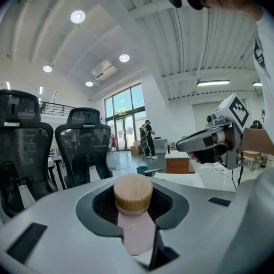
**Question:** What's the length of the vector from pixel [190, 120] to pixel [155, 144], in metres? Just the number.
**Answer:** 2.05

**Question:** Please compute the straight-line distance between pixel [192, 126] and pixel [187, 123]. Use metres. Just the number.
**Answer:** 0.30

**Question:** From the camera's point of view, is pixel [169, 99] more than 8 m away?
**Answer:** No

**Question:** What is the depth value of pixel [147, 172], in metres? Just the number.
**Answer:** 0.44

